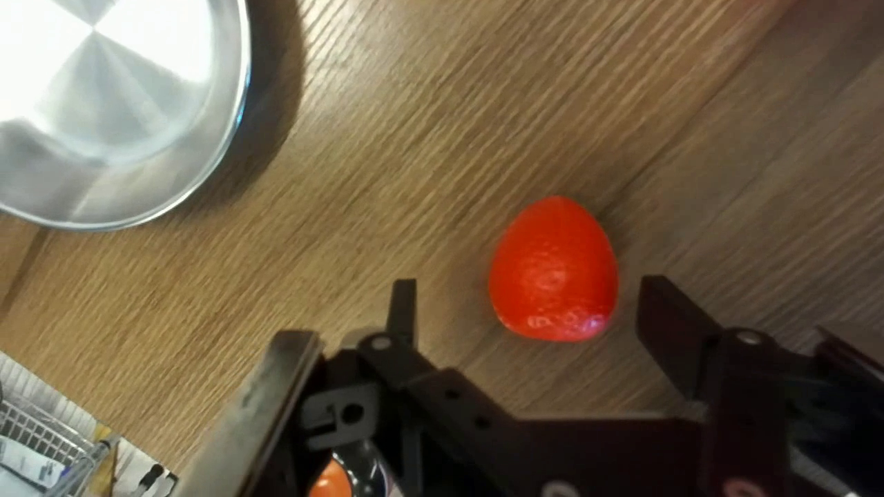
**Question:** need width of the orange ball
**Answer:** 0.041 m

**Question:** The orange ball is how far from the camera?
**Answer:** 0.158 m

